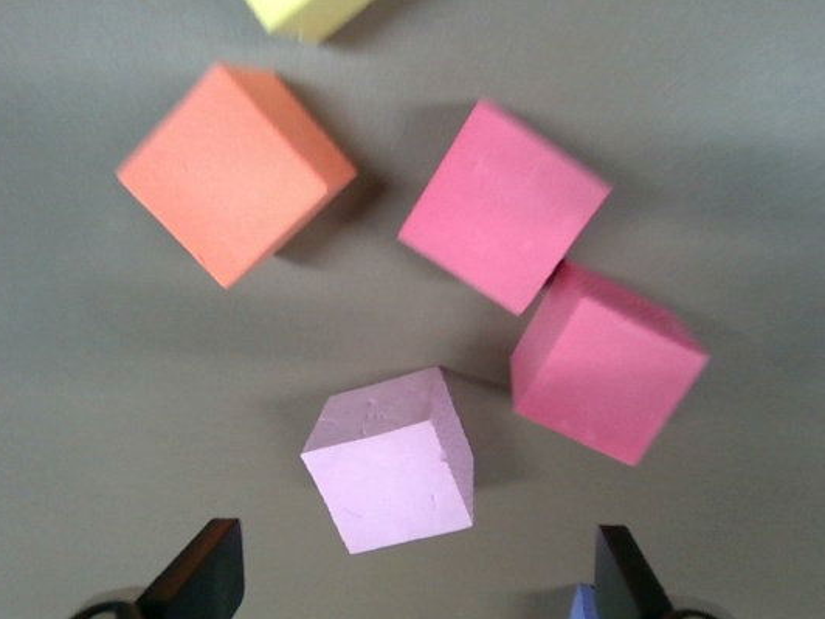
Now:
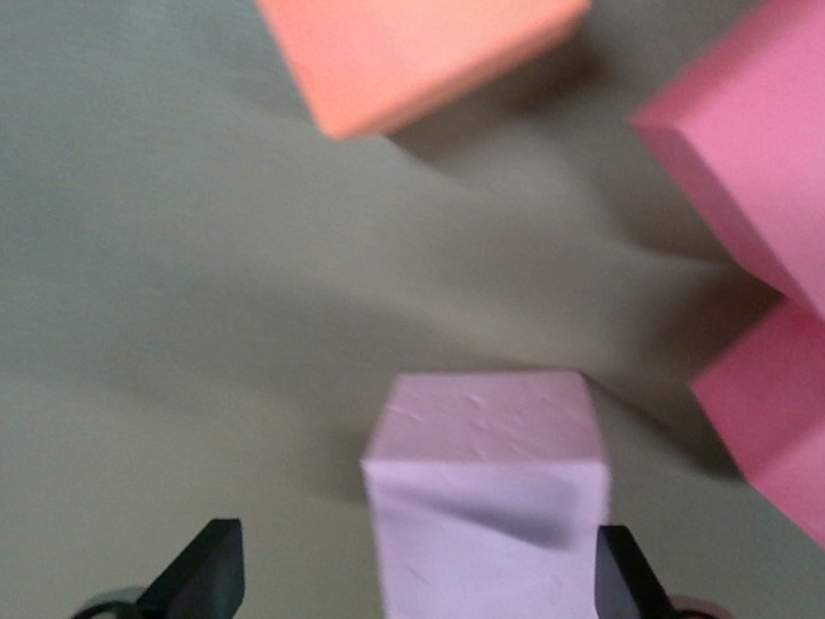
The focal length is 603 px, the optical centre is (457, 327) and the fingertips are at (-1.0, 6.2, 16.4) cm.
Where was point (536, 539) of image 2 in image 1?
[411, 475]
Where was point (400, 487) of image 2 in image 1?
[324, 464]
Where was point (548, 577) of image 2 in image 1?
[427, 496]
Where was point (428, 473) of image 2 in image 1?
[336, 452]
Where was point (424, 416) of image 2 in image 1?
[338, 419]
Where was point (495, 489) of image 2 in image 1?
[376, 452]
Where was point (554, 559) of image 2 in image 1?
[426, 485]
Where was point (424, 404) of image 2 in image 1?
[339, 411]
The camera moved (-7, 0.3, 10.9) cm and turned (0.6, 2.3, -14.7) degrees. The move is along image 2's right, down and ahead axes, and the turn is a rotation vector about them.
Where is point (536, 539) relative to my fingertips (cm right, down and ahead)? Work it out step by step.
Same point in image 1: (411, 475)
Lens distortion: small
Corrected for the turn = (411, 475) rotated by (-0.6, -2.3, 14.7) degrees = (349, 463)
Shift in x = 349 − 536 = -187 px
Pixels from centre = 349 − 457 = -108 px
Depth = (focal length × move right − pixels from centre × move ahead) ÷ shift = (603 × (-7) − (-108) × 10.9) ÷ (-187) = (-4221 − (-1177.2)) ÷ (-187) = -3043.8 ÷ (-187) = 16.3 cm
Right of the camera = (x − centre x) × depth ÷ focal length = (536 − 457) × 16.3 ÷ 603 = 2.1 cm
Down from the camera = (y − centre y) × depth ÷ focal length = (539 − 327) × 16.3 ÷ 603 = 5.7 cm
From the fingertips = (right, down, depth) − fingertips = (2.1, 5.7, 16.3) − (-1.0, 6.2, 16.4) = (3.1, -0.5, -0.1) cm
Between the fingers? maybe
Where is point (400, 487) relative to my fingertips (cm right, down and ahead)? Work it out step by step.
Same point in image 1: (324, 464)
Lens distortion: small
Corrected for the turn = (324, 464) rotated by (-0.6, -2.3, 14.7) degrees = (267, 430)
Shift in x = 267 − 400 = -133 px
Pixels from centre = 267 − 457 = -190 px
Depth = (focal length × move right − pixels from centre × move ahead) ÷ shift = (603 × (-7) − (-190) × 10.9) ÷ (-133) = (-4221 − (-2071)) ÷ (-133) = -2150 ÷ (-133) = 16.2 cm
Right of the camera = (x − centre x) × depth ÷ focal length = (400 − 457) × 16.2 ÷ 603 = -1.5 cm
Down from the camera = (y − centre y) × depth ÷ focal length = (487 − 327) × 16.2 ÷ 603 = 4.3 cm
From the fingertips = (right, down, depth) − fingertips = (-1.5, 4.3, 16.2) − (-1.0, 6.2, 16.4) = (-0.5, -1.9, -0.2) cm
Between the fingers? no
